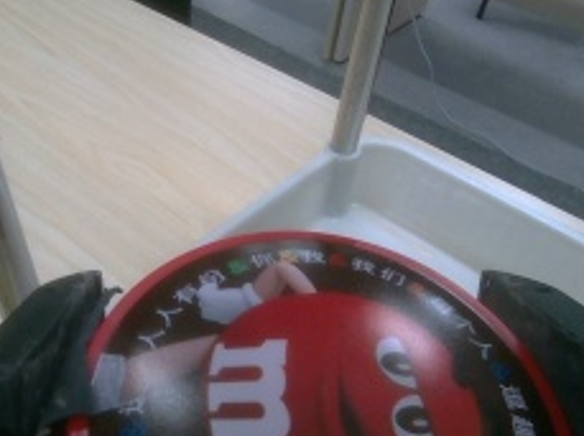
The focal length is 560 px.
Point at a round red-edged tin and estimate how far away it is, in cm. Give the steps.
Position in the image: (332, 411)
Edge pixels: (103, 402), (554, 402)
Apparent size = 554 - 103 = 451 px
Real size ≈ 6.2 cm
Depth = focal length · real size / apparent size = 560 · 6.2 / 451 = 7.7 cm
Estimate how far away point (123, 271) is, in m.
0.287
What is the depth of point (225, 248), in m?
0.091
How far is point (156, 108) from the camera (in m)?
0.385
